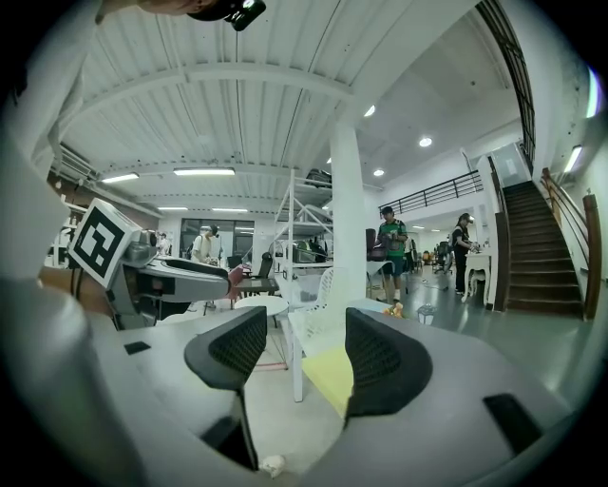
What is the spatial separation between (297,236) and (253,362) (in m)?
2.404

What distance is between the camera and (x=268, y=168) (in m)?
2.784

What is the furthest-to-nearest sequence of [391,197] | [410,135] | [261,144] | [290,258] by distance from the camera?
[391,197] → [410,135] → [261,144] → [290,258]

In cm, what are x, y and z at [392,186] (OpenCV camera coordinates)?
(468.6, -274.0, 686.7)

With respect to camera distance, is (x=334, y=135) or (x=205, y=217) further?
(x=205, y=217)

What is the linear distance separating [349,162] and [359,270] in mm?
1114

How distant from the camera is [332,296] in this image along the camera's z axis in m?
0.638

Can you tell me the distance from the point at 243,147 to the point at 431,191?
7.023 metres

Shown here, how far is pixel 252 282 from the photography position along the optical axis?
87.33 inches

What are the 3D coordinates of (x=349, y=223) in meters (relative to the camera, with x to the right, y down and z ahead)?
(0.406, -0.138, 1.320)

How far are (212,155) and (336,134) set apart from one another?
2.348 metres

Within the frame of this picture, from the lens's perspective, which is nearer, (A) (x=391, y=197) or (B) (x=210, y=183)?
(B) (x=210, y=183)

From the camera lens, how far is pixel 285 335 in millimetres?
1521

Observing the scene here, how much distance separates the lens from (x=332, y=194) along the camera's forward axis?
1.747m

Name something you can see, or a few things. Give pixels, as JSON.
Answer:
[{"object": "folder", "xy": [331, 375]}]

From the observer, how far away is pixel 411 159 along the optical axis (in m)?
5.289

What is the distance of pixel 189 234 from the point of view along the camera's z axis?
16.755ft

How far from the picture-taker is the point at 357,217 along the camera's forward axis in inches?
52.89
